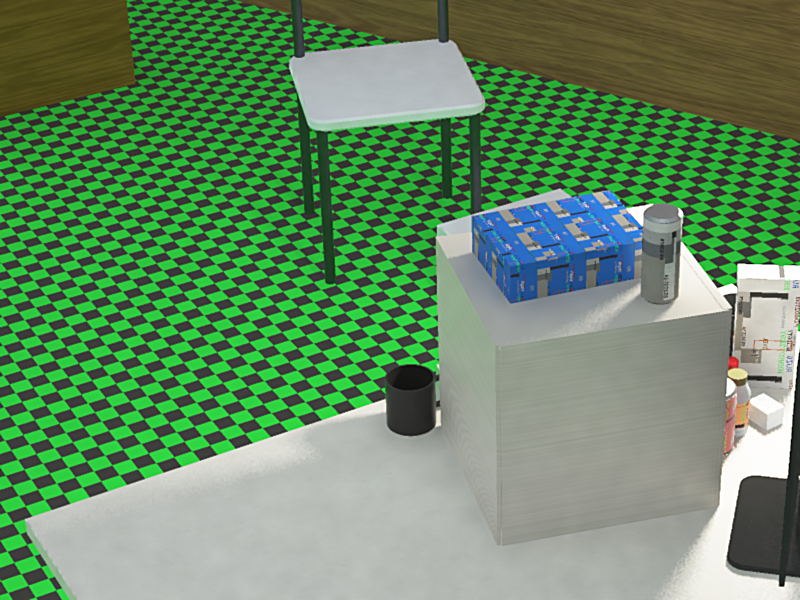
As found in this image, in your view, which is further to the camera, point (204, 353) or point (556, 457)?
point (204, 353)

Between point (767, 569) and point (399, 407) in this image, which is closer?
point (767, 569)

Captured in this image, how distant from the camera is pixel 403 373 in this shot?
311.0 cm

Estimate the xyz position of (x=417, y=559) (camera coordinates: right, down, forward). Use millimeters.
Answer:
(25, 367, 2821)

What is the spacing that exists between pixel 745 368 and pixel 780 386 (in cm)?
6.5

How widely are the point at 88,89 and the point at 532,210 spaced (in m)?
3.434

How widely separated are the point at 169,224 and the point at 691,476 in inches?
107.98

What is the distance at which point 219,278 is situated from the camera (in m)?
5.103

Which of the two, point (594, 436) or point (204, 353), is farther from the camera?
point (204, 353)

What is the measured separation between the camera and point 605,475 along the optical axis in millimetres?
2822

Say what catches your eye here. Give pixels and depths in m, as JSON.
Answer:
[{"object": "box", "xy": [558, 246], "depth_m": 2.774}, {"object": "can", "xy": [661, 253], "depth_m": 2.702}]

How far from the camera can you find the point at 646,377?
2753 mm

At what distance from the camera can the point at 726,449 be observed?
118.13 inches

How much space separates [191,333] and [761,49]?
6.102 feet

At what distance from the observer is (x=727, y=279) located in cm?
501.6

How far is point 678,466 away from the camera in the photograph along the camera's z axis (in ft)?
9.339

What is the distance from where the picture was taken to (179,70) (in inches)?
244.73

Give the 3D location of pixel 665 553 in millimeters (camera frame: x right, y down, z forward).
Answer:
(375, 358, 2815)
